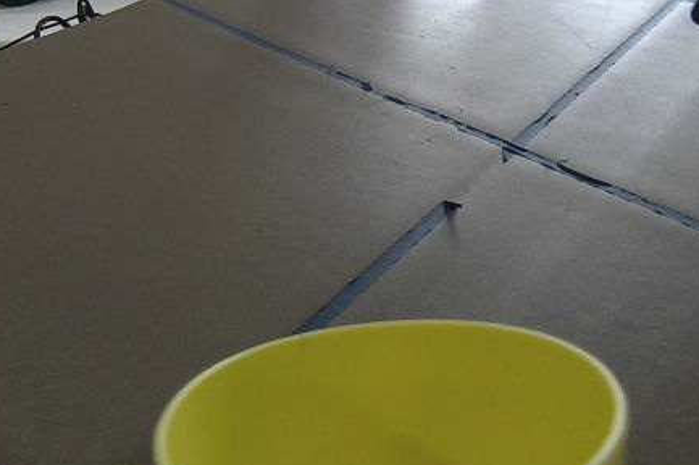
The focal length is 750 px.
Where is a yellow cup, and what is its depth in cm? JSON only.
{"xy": [385, 444], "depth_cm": 16.5}
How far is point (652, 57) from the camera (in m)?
0.697
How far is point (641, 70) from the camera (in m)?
0.674
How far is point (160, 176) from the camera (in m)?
0.506
